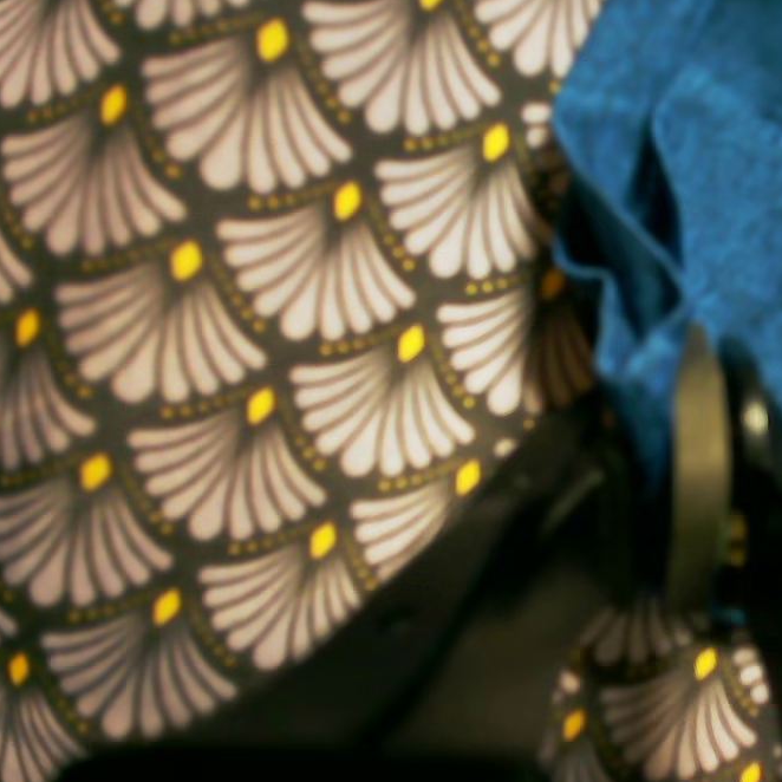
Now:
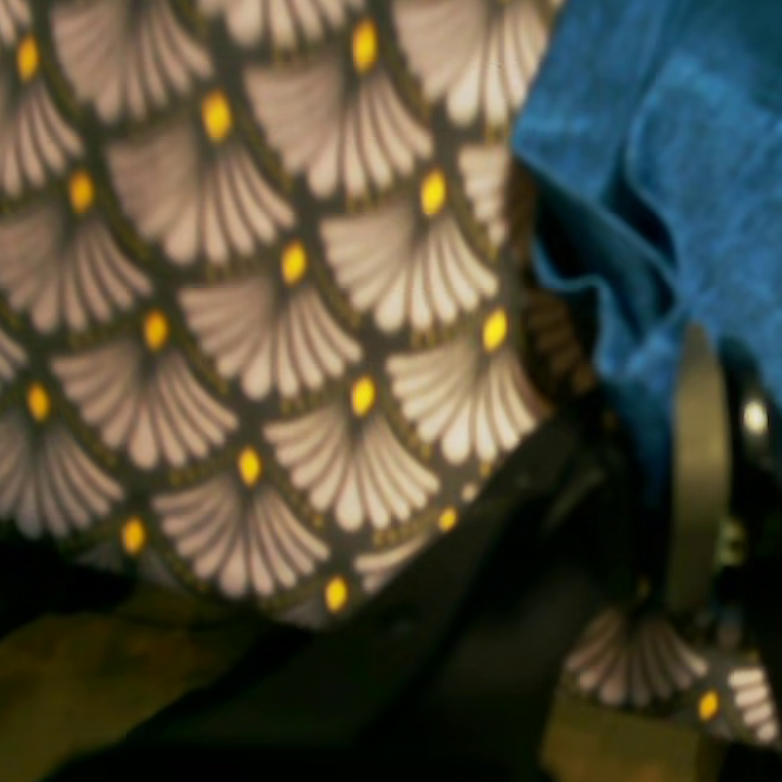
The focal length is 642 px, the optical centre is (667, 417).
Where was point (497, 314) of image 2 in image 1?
hidden
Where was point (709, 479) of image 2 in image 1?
moved
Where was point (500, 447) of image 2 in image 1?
hidden
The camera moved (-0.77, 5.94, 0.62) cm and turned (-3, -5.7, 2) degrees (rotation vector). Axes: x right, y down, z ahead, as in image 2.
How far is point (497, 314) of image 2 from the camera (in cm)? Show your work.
Match in image 1: hidden, so can't triangulate
Estimated depth: about 12.1 cm
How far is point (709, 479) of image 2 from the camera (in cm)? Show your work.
Match in image 1: it moved, so can't triangulate
Estimated depth: about 9.2 cm
